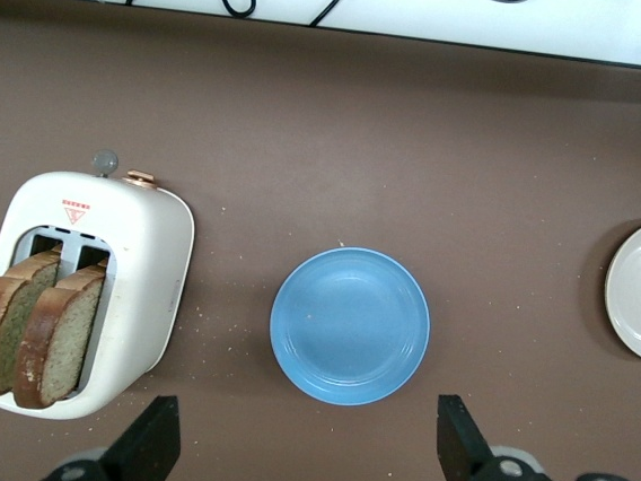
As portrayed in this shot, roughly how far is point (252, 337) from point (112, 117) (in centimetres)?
32.4

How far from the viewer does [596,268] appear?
578 millimetres

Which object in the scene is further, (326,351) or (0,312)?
(326,351)

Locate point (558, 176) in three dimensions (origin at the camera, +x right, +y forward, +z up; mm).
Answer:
(319, 571, 86)

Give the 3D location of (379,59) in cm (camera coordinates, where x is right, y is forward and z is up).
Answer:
(7.6, 55.8, 23.3)

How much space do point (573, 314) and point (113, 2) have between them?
2.356ft

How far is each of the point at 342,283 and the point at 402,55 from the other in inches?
11.96

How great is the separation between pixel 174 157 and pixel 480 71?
16.11 inches

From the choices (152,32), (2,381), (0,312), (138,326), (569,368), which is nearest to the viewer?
(0,312)

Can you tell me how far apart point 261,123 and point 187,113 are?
0.092 m

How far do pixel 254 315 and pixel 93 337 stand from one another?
0.667ft

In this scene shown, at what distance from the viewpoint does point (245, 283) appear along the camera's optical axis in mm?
561

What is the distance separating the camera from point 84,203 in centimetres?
39.0

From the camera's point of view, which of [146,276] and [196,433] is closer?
[146,276]

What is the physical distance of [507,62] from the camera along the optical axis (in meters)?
0.564

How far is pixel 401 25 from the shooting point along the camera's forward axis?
552mm

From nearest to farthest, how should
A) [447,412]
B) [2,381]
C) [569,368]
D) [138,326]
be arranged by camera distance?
[447,412] → [2,381] → [138,326] → [569,368]

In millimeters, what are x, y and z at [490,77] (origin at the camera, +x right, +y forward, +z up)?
(224, 563, 215)

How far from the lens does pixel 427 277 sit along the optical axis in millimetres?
570

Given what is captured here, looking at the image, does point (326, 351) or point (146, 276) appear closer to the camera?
point (146, 276)

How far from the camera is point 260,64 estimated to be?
1.811 ft

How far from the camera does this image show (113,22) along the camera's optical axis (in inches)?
21.40

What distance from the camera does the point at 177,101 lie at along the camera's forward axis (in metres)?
0.549
